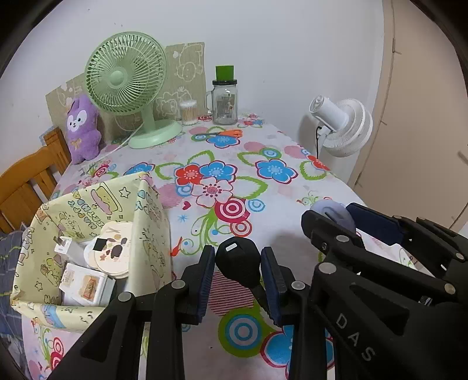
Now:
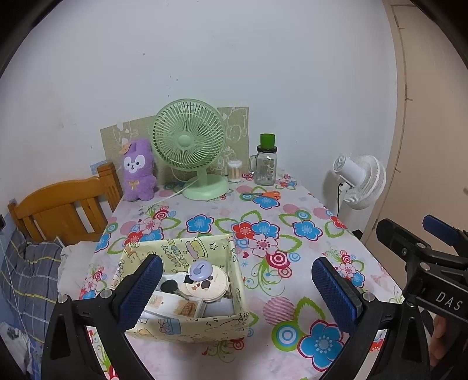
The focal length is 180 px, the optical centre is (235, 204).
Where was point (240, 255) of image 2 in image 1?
[179, 206]
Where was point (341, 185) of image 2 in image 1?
[319, 128]
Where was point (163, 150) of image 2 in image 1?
[97, 96]
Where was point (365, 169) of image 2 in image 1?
[347, 113]
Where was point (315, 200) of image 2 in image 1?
[287, 139]
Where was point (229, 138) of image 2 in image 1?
[182, 78]
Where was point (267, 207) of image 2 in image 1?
[223, 146]
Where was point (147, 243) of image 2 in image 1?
[55, 202]
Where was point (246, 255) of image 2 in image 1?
[187, 205]
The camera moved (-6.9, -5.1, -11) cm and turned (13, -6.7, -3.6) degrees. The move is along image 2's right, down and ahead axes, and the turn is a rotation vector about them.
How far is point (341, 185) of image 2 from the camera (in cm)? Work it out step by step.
Match in image 1: (319, 128)
Lens distortion: too large to triangulate
Estimated depth ≈ 75.7 cm
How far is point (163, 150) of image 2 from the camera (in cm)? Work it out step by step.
Match in image 1: (97, 96)
Lens distortion: too large to triangulate
Estimated depth ≈ 46.1 cm
